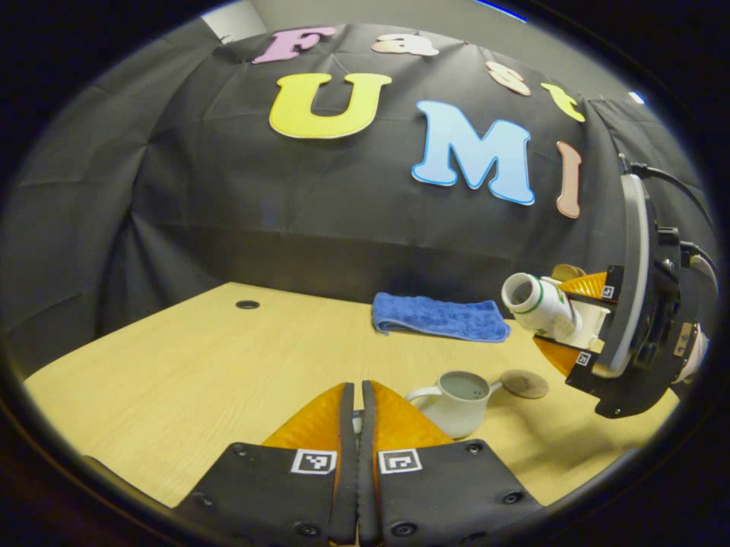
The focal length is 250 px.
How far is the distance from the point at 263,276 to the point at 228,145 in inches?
18.34

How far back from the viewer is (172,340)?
0.297m

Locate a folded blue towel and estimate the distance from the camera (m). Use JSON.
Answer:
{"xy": [437, 314], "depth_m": 0.563}

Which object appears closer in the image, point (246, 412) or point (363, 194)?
point (246, 412)

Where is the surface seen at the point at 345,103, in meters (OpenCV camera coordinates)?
(-0.049, -0.573, 0.543)

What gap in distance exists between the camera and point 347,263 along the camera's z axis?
64.5 cm

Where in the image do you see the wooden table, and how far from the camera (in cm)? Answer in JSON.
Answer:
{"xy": [207, 364], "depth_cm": 27.3}

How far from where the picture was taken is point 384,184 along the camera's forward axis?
0.600m

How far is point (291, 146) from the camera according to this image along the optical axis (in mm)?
555

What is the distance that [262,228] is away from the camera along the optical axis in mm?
603

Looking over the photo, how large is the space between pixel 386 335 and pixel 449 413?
0.295 m

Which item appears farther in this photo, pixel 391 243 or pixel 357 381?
pixel 391 243

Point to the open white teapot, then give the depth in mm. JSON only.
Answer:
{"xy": [458, 390], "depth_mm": 231}

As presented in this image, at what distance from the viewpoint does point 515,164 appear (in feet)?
1.868

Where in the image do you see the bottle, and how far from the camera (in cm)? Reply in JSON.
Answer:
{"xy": [540, 304], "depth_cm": 20.8}

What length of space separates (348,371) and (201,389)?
8.47 inches

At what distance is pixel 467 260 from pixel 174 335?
72.5 cm

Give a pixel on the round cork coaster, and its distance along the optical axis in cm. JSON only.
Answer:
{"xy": [524, 381], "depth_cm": 30.8}

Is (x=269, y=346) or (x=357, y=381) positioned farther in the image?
(x=269, y=346)

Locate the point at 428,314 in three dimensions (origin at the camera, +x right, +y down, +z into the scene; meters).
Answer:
(0.153, 0.110, 0.555)

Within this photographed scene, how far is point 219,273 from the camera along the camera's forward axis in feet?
2.146

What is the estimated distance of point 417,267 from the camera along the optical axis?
25.44 inches
